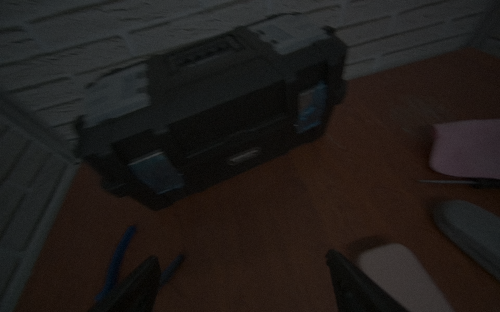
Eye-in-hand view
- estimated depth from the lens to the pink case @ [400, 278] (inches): 8.6
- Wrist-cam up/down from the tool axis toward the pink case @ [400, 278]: down
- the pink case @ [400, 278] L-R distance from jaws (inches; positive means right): +7.6
